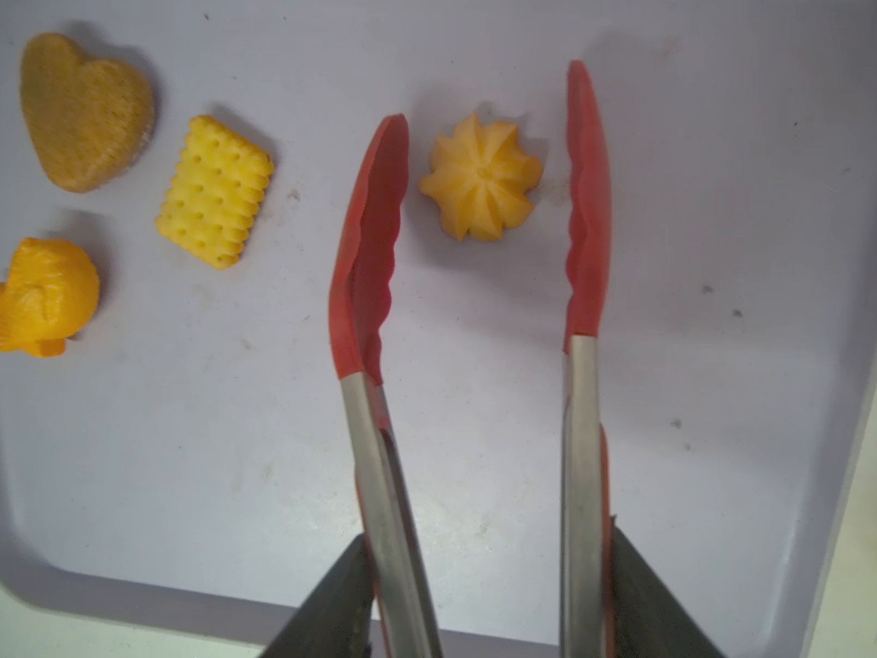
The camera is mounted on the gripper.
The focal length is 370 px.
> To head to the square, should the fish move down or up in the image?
up
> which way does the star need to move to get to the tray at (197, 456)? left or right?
left
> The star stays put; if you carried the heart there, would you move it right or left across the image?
right
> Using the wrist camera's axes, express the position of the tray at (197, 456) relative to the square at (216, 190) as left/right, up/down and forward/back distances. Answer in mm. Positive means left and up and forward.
28, -109, 29
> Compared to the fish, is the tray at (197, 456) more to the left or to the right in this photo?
right
